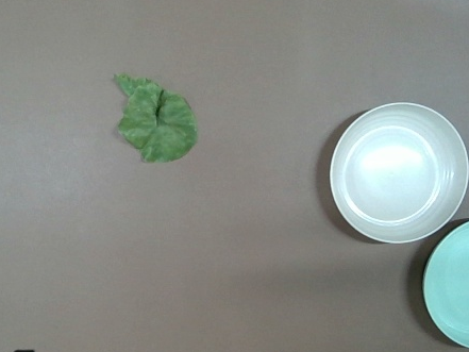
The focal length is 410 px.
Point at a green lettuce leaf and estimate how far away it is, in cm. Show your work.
Position in the image: (157, 123)
Endpoints: (154, 82), (159, 161)
Size in the image = √((159 - 154)² + (161 - 82)²) = 79 px
Physical size ≈ 11.2 cm
Distance from the camera = focal length · physical size / size in the image = 410 · 11.2 / 79 = 58.1 cm
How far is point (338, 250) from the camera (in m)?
0.610
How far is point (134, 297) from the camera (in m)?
0.612
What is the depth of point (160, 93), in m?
0.584
